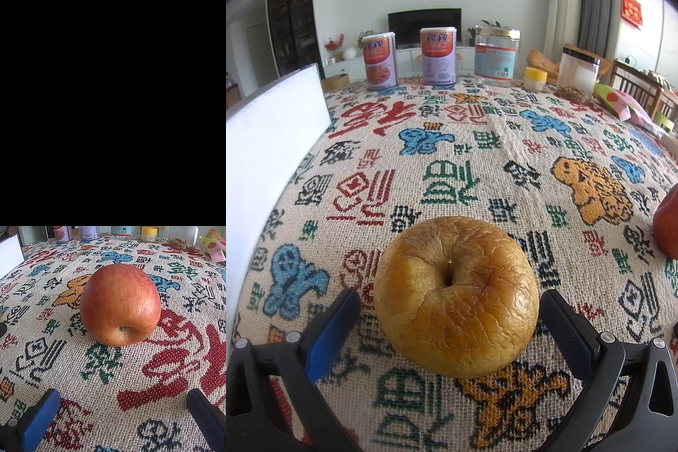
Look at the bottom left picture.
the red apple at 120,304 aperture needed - 6.0 cm
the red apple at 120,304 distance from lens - 9.2 cm
